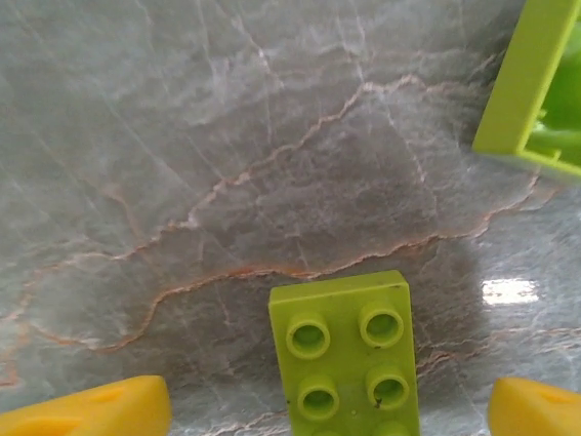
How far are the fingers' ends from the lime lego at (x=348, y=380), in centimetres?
approx. 0.6 cm
